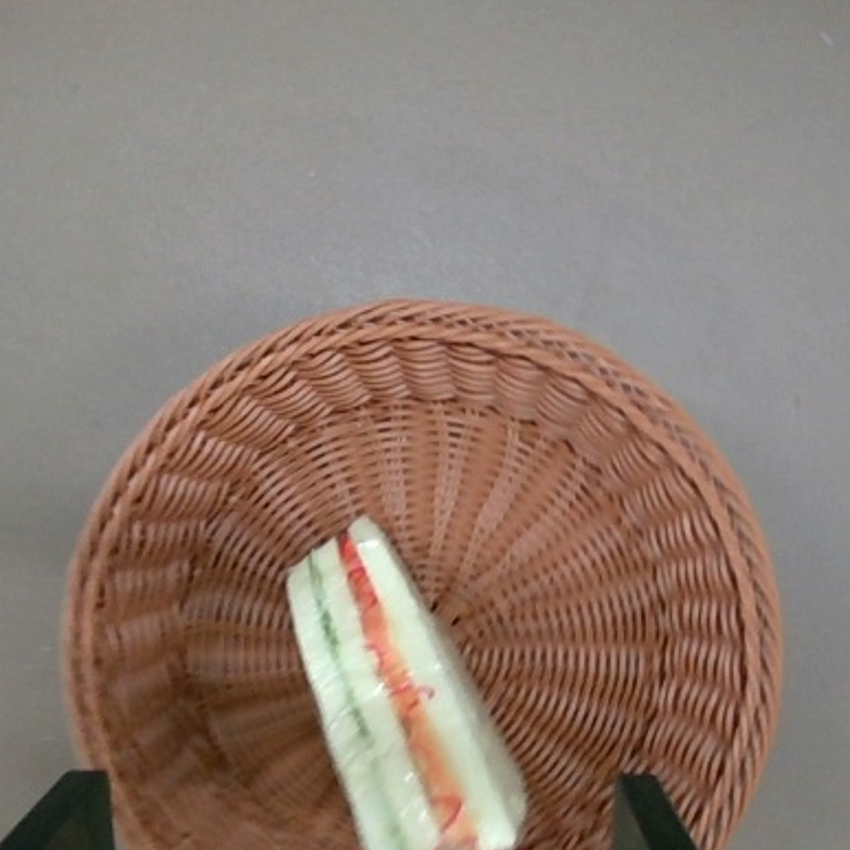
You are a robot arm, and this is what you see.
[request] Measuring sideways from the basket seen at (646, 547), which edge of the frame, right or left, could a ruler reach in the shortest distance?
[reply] Right
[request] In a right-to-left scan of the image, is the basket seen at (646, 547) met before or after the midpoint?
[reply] Before
